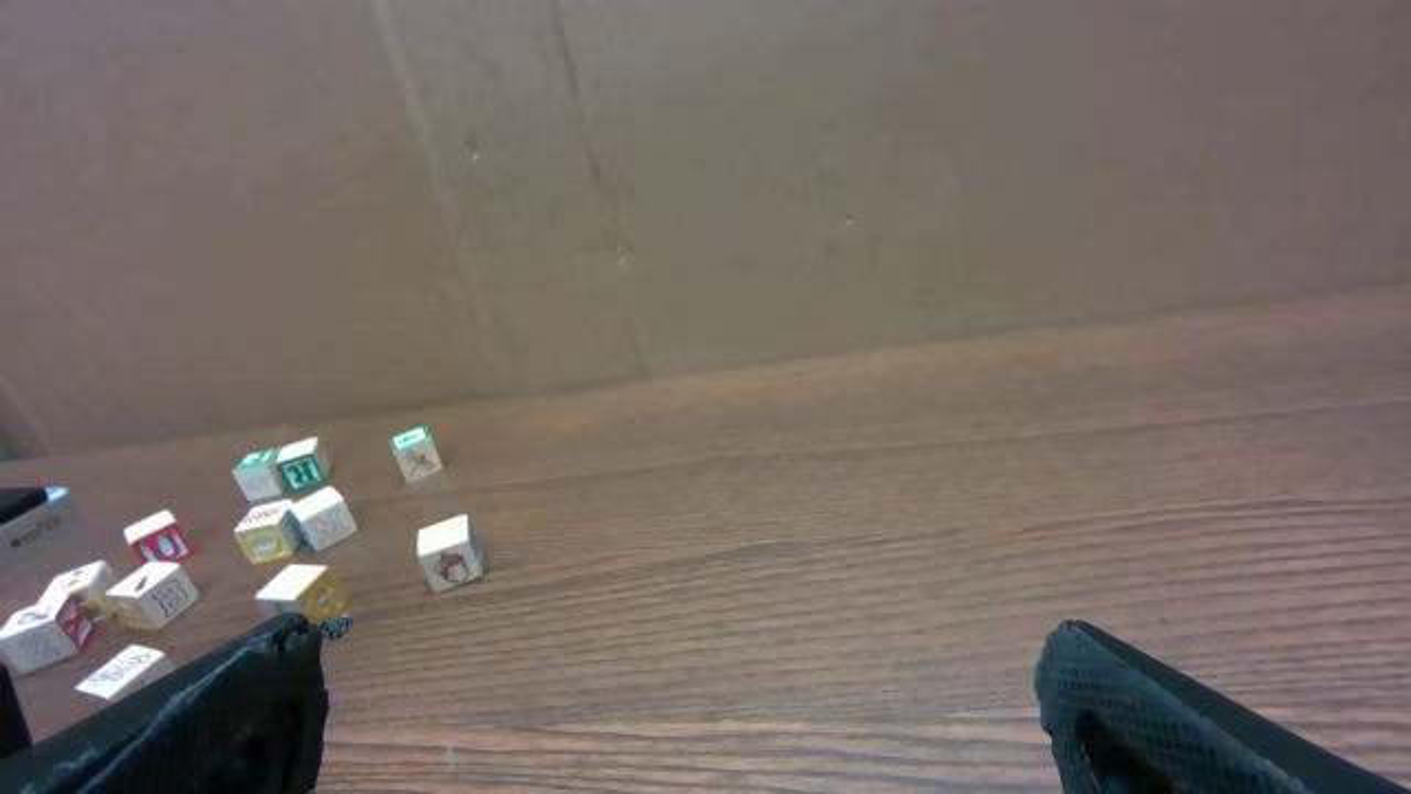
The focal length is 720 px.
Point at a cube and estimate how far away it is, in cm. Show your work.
Location: (448, 550)
Edges: (440, 524), (460, 585)
Size in the image = √((460 - 440)² + (585 - 524)²) = 64 px
Real size ≈ 3.8 cm
Distance from the camera = focal length × real size / size in the image = 720 × 3.8 / 64 = 42.8 cm
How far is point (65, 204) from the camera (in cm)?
67.6
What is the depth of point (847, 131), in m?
0.538
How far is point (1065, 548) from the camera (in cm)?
35.3
